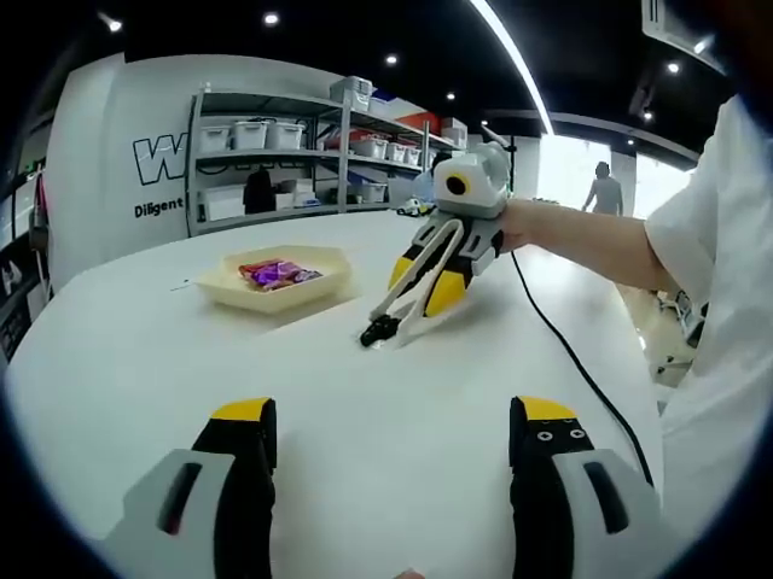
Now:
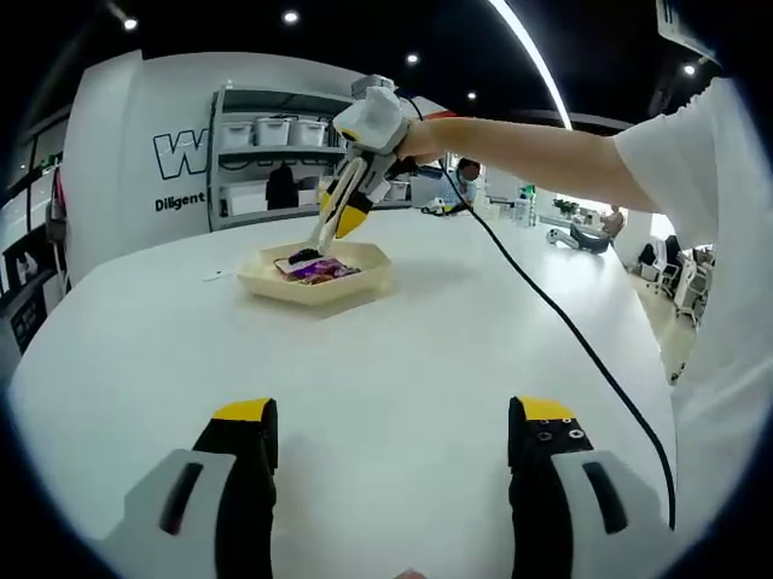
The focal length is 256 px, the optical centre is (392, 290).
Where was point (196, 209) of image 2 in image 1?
[174, 214]
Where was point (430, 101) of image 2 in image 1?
[408, 102]
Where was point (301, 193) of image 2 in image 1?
[278, 197]
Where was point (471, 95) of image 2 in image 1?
[450, 96]
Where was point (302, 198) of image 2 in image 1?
[279, 202]
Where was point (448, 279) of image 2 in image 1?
hidden
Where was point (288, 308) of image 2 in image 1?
[246, 316]
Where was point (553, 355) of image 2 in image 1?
[522, 360]
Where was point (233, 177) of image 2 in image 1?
[211, 182]
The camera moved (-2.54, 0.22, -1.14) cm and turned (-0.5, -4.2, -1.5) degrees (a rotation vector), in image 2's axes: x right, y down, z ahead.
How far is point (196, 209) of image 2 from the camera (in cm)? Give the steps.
In image 1: (174, 214)
Lens distortion: too large to triangulate
Depth by eye ≈ 191.6 cm
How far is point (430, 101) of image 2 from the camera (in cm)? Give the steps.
In image 1: (408, 102)
Lens distortion: too large to triangulate
Depth by eye ≈ 354.0 cm
